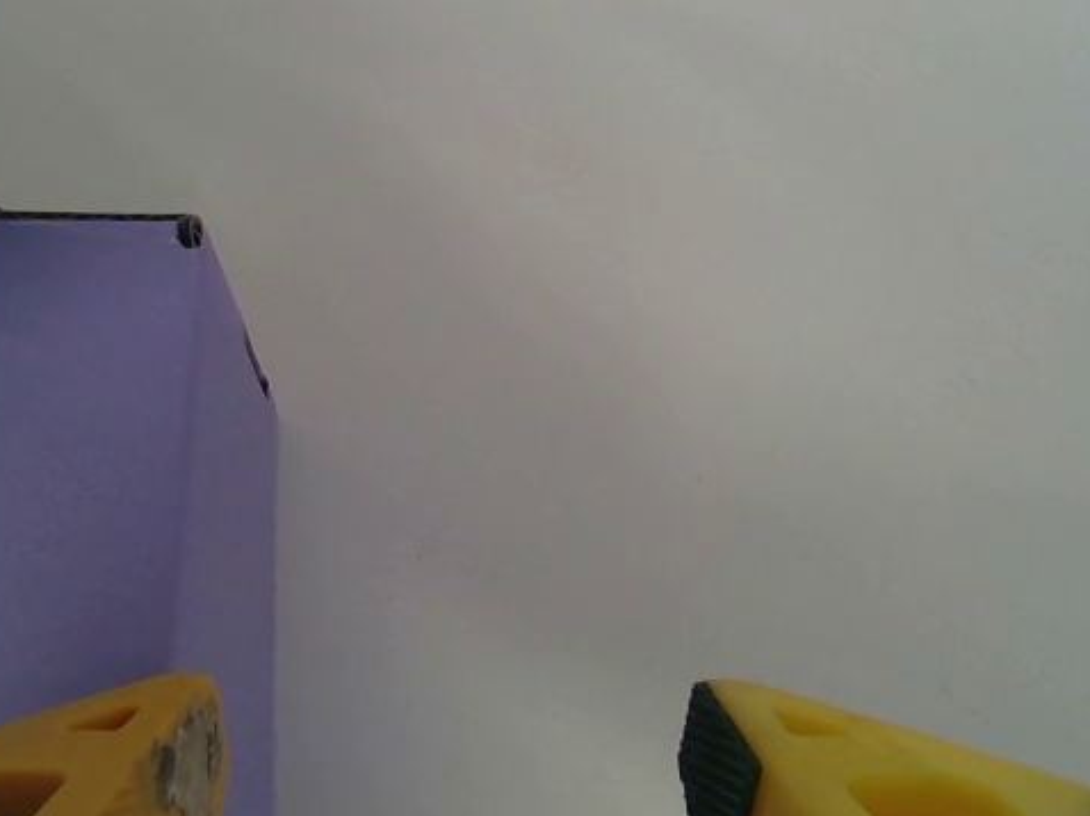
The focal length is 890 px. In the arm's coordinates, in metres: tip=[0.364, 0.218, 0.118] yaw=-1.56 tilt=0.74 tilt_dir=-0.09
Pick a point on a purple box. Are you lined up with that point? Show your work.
Purple box: at (23, 520)
Spot straight below the gripper: (416, 690)
Offset right in the image ≈ -0.049 m
Offset up in the image ≈ 0.024 m
Image right, in the arm's axes = (cos(yaw), sin(yaw)) = (cos(-1.56), sin(-1.56)) = (0.011, -1.000)
Image up, in the arm's axes = (-sin(yaw), cos(yaw)) = (1.000, 0.011)
Move = offset right × image right + offset up × image up = -0.049 × (0.011, -1.000) + 0.024 × (1.000, 0.011) = (0.023, 0.049) m
Target = tip + move = (0.364, 0.218) + (0.023, 0.049) = (0.387, 0.267) m
Length of the move = √(0.023² + 0.049²) = 0.054 m
Lined up (within 0.02 m)? 0.054 ≥ 0.02, so no
